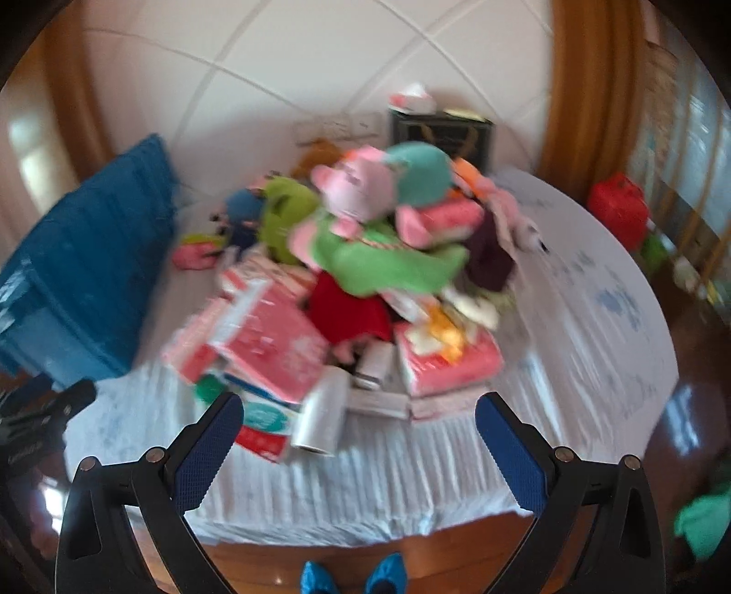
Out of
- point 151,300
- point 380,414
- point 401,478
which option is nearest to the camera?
point 401,478

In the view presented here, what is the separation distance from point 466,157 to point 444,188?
483 millimetres

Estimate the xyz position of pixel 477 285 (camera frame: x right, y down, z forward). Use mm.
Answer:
(148, -31, 336)

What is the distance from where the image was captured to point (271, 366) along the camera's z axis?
0.906 feet

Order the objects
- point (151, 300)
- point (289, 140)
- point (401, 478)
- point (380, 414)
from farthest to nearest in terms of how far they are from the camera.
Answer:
1. point (289, 140)
2. point (151, 300)
3. point (380, 414)
4. point (401, 478)

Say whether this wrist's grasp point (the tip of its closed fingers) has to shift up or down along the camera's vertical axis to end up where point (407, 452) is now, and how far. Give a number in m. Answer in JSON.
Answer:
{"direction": "down", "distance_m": 0.126}

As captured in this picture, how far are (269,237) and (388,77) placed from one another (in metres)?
0.630

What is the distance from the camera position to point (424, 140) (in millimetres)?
641

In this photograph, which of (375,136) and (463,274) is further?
(375,136)

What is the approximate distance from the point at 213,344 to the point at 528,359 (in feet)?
1.306

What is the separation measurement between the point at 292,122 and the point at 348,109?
17.1 centimetres

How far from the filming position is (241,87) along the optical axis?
0.571 meters

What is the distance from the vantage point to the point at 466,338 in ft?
0.968

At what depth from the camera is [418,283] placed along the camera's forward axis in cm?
29.6

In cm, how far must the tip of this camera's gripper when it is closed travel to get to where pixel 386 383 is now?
21.7

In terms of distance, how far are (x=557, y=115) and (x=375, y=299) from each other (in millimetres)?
940

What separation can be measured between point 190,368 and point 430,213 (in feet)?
1.244

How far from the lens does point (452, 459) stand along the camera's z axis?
277 millimetres

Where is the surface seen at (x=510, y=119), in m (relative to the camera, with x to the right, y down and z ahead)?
(0.522, -0.663, 0.710)

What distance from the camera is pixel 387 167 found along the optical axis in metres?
0.310

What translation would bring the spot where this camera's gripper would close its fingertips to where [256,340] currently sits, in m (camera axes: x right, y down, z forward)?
(-0.105, -0.007, 0.136)

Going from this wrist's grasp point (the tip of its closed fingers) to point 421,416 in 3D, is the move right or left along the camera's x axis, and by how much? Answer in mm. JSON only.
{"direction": "right", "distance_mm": 68}

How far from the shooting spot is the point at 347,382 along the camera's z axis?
1.071 ft

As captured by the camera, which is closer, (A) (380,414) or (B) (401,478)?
(B) (401,478)

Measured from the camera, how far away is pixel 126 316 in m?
0.373

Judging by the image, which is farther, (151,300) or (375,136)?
(375,136)

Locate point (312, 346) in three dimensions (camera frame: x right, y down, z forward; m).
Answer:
(-0.055, 0.042, 0.316)
